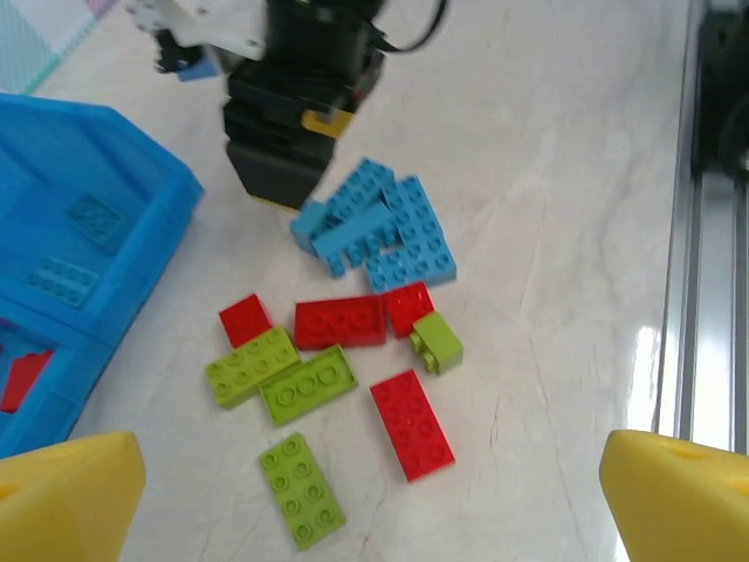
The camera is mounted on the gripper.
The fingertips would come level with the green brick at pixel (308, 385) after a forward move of 190 mm.
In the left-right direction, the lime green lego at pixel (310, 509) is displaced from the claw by 36 mm to the left.
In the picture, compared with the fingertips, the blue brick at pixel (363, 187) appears higher.
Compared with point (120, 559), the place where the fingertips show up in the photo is higher.
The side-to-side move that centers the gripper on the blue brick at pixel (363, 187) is 4 mm to the left.
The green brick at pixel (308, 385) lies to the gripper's left.
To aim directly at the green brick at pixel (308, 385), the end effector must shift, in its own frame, down.
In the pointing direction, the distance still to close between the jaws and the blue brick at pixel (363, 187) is 311 mm.
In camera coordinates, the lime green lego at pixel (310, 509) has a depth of 282 mm.
